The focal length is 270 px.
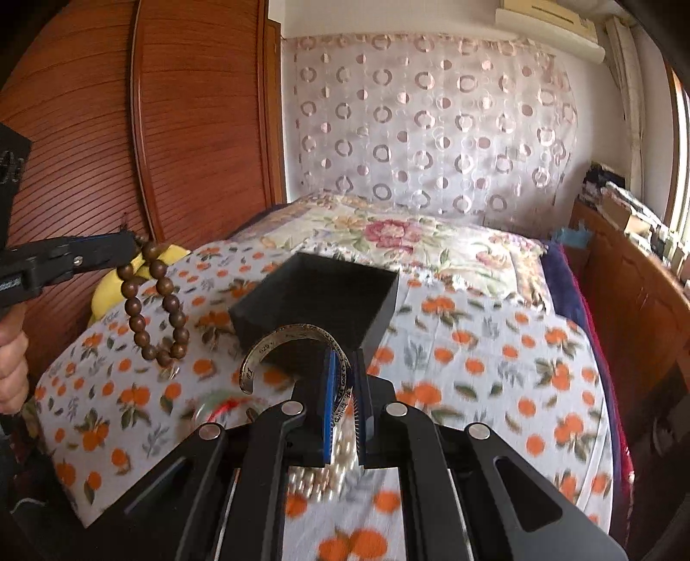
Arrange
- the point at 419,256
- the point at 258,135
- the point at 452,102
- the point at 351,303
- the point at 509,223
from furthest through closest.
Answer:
the point at 509,223
the point at 452,102
the point at 258,135
the point at 419,256
the point at 351,303

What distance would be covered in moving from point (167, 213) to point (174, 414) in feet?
2.888

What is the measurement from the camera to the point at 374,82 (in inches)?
60.90

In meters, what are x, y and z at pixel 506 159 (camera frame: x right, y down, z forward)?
(1.189, -0.963, 1.499)

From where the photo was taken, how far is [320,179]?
218.0 centimetres

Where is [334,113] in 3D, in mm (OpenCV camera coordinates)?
(-72, -1435, 1804)

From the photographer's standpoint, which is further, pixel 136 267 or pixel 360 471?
pixel 136 267

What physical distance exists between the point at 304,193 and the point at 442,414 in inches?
93.37

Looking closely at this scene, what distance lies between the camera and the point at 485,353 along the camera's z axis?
24.9cm

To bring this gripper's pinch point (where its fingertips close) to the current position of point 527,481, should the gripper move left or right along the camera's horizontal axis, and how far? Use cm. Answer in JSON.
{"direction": "right", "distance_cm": 4.5}

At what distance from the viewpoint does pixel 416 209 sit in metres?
2.019

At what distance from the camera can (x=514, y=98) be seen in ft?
3.954

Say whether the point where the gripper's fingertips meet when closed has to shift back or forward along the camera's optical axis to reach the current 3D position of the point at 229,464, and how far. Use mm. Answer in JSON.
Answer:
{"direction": "back", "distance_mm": 69}

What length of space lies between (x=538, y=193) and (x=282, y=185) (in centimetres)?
220.4

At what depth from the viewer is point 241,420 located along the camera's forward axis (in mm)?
195

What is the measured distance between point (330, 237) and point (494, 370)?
0.960m

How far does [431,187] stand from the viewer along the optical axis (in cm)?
187.8

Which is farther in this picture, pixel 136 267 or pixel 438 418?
pixel 136 267

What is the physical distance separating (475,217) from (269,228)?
1594 millimetres

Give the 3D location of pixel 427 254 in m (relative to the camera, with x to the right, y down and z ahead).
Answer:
(0.326, -0.144, 0.993)

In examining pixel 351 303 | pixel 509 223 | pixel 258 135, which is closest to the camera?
pixel 351 303

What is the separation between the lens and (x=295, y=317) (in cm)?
29.9

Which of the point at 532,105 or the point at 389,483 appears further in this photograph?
the point at 532,105

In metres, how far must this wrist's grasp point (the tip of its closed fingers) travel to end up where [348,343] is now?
0.073

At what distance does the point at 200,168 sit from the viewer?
34.84 inches

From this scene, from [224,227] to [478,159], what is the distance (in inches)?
69.19

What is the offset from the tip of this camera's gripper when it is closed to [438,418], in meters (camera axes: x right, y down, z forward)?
(0.079, 0.070, 0.066)
